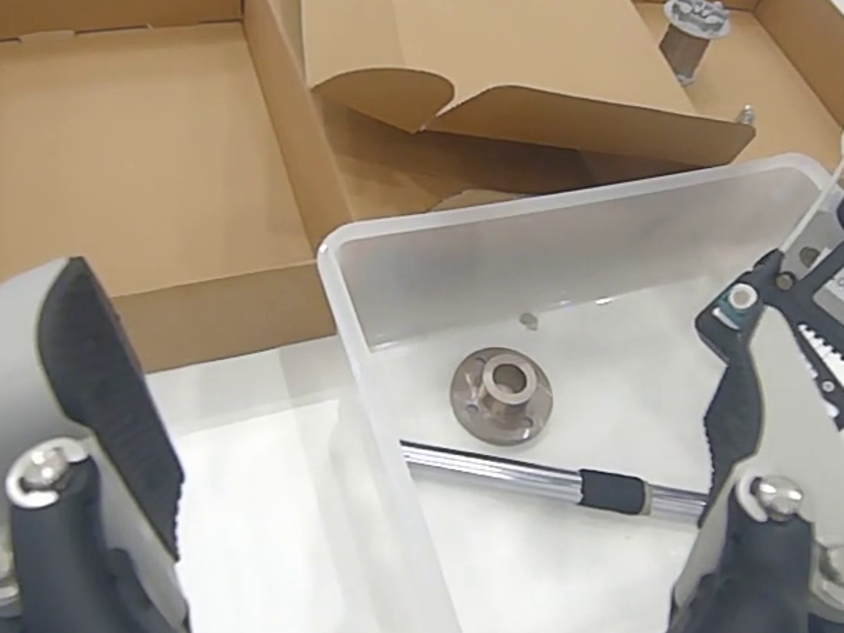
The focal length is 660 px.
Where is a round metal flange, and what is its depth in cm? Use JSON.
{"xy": [499, 386], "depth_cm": 37.4}
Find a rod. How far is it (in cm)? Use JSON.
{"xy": [537, 483], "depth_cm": 33.5}
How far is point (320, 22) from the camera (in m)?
0.362
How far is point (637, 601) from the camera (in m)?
0.322
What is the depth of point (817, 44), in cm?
58.7
